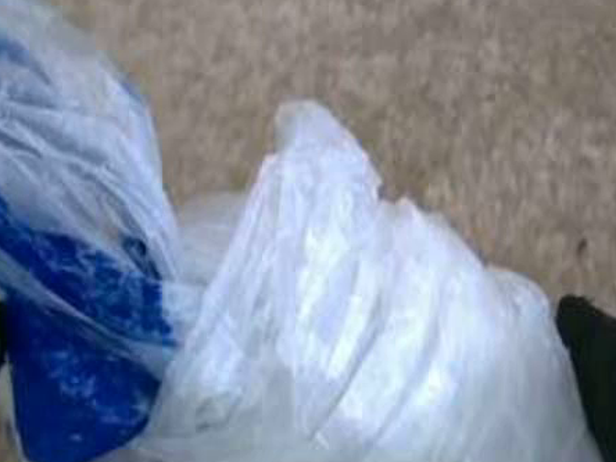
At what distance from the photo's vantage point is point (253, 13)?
0.21 metres

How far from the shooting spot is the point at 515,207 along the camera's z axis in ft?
0.59

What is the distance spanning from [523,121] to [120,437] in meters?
0.13

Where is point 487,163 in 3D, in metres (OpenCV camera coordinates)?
(0.047, -0.013, 0.188)

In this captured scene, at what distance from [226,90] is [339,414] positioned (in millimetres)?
106

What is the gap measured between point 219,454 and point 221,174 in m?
0.08

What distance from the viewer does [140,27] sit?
20.7 centimetres

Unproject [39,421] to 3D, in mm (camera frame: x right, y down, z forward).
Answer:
(-47, 25, 111)

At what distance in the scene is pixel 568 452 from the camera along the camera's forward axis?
115 mm

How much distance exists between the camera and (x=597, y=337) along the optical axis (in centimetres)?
11.9

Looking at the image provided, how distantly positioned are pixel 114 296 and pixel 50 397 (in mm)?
19

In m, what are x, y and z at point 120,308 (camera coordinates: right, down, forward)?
(-0.032, 0.010, 0.109)

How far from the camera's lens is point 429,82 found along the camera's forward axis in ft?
0.66

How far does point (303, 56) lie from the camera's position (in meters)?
0.20

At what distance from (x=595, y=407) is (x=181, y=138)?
0.374 ft

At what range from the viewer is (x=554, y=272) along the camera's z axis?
0.17 metres

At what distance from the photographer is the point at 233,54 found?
0.666ft
